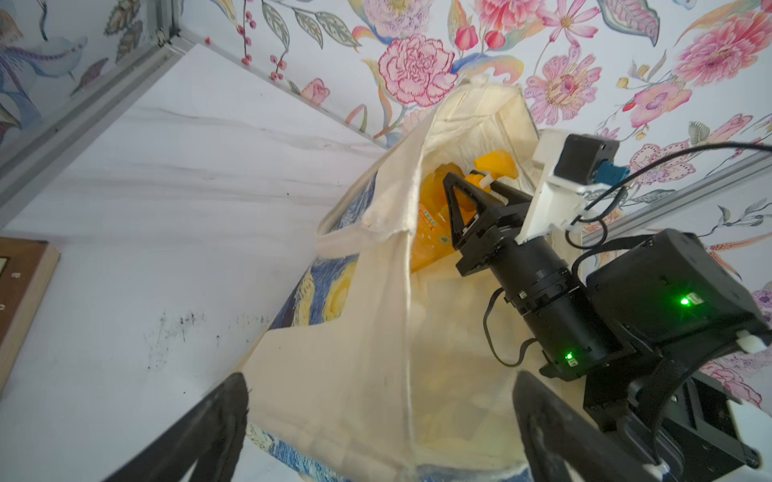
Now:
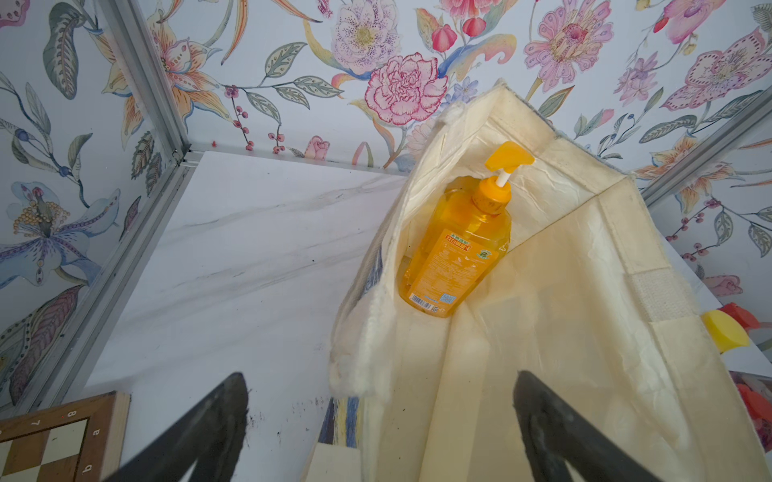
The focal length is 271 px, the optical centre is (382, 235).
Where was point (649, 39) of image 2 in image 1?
[617, 115]
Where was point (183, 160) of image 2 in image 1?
[169, 43]
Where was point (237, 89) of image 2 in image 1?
out of view
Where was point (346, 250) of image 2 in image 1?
[321, 197]
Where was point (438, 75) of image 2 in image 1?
[450, 70]
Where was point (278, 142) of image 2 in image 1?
[278, 68]
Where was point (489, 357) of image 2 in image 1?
[426, 323]
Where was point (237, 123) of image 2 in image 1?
[240, 29]
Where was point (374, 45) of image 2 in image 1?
[404, 14]
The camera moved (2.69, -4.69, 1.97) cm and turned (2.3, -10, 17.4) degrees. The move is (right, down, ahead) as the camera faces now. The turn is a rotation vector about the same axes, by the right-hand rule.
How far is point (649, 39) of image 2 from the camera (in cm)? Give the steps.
Same point in image 1: (617, 115)
Lens distortion: small, but non-square pixels can throw off triangulation
Depth ≈ 49.1 cm
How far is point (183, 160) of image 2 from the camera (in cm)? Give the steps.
Same point in image 1: (169, 43)
Lens distortion: small, but non-square pixels can throw off triangulation
Depth ≈ 53.9 cm
